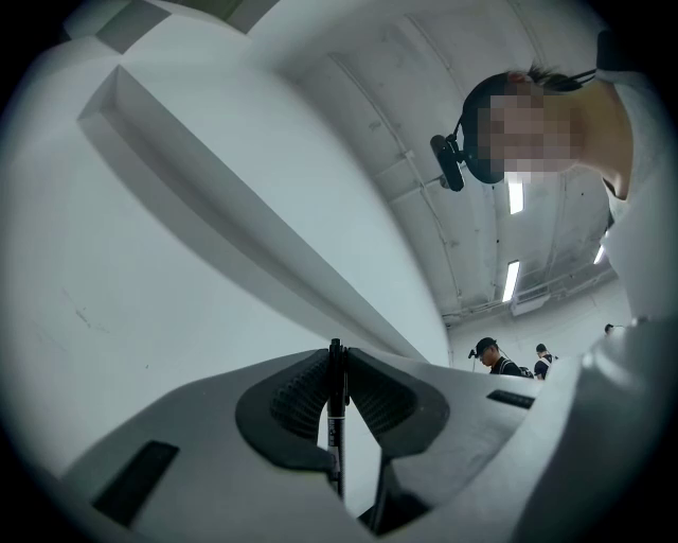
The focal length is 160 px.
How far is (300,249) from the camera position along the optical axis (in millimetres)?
480

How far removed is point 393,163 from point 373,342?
1.81 metres

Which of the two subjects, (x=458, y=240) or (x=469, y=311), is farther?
(x=469, y=311)

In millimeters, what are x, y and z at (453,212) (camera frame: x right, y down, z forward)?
(1601, -812, 1847)

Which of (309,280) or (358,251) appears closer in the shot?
(309,280)

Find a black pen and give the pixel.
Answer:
(335, 424)

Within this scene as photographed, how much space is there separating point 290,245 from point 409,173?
182.2 centimetres

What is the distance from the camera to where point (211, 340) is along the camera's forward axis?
0.31 m

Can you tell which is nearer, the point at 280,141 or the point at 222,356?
the point at 222,356

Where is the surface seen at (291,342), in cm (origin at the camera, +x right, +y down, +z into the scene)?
(-15.1, 23.3, 49.6)

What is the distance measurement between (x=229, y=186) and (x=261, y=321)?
15.29 inches

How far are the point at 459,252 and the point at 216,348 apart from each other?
3071 mm

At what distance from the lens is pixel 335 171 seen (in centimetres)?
84.2

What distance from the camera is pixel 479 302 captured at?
303.3 centimetres

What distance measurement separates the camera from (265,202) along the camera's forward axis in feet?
1.22

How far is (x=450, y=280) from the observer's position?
267.4cm

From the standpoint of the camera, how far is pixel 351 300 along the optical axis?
65.0 centimetres

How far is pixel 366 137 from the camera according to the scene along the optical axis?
4.605 ft
